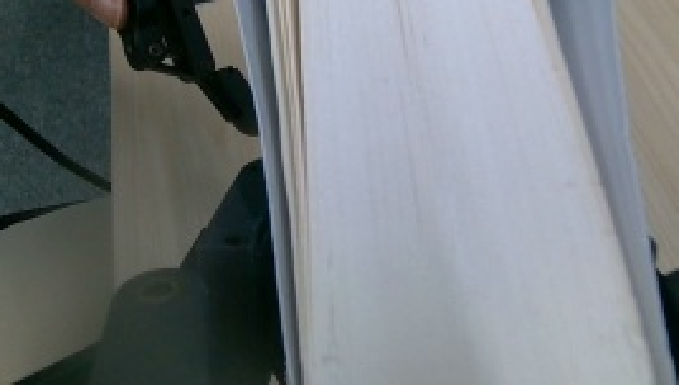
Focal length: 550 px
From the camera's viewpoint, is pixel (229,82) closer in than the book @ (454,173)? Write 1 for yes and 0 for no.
0
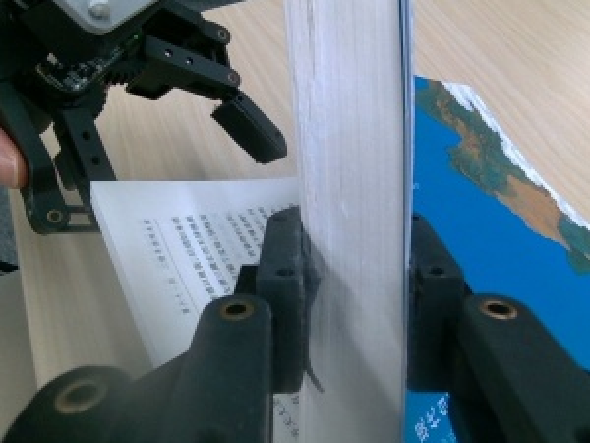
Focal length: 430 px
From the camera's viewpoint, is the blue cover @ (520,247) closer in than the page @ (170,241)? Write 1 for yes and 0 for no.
0
